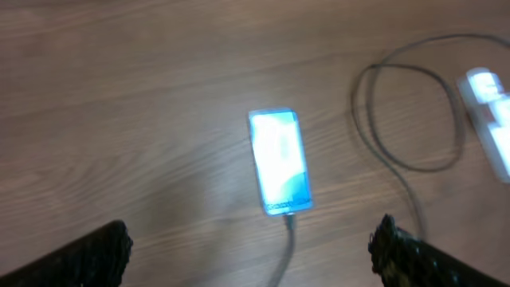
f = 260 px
> How far is the phone at pixel (275,132) from the end effector fingertips?
The phone at pixel (275,132) sits 32.0 centimetres from the gripper's fingertips.
